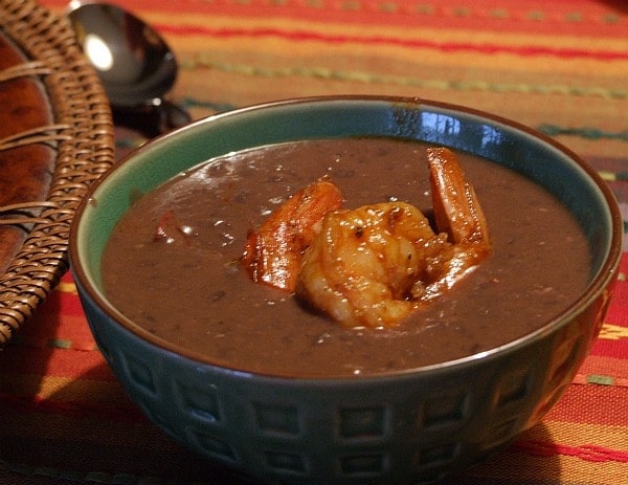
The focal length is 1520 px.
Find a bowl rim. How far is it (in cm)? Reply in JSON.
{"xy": [438, 367], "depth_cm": 36.3}
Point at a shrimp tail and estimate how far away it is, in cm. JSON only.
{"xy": [455, 220], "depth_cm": 42.7}
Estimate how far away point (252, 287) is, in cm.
41.8
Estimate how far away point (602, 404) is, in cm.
45.9
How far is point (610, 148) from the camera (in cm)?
60.5
